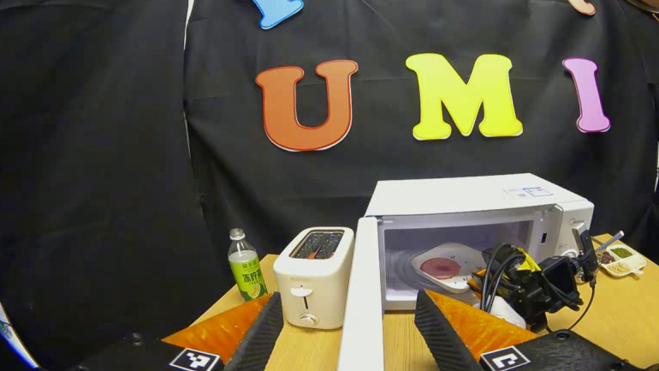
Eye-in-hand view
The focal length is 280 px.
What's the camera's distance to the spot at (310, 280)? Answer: Close to 0.400 metres.
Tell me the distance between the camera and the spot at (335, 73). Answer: About 0.709 metres.
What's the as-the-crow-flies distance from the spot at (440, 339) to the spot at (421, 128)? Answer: About 0.679 metres.
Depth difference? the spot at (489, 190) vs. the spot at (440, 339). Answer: The gap is 0.346 metres.
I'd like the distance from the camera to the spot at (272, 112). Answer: That's 0.746 metres.
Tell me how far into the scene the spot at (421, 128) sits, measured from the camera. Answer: Roughly 0.696 metres.
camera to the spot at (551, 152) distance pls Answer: 0.605 metres, roughly.
